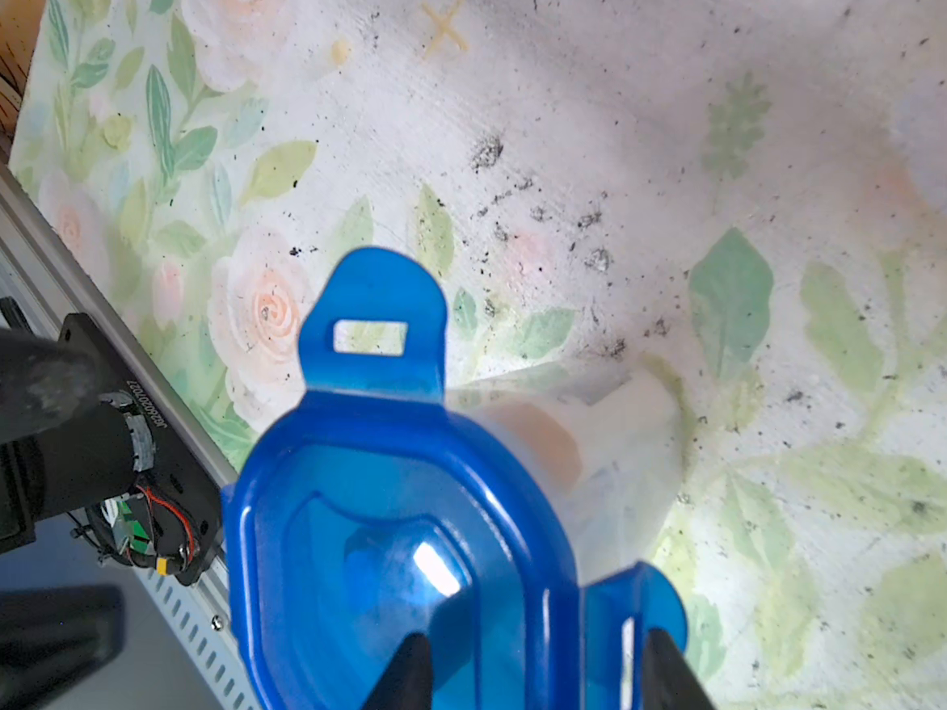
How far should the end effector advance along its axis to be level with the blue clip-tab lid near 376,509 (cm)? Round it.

I'd say 2 centimeters.

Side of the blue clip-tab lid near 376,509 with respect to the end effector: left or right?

That's left.

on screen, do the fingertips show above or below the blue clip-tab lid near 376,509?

The fingertips appear below the blue clip-tab lid near 376,509 in the picture.

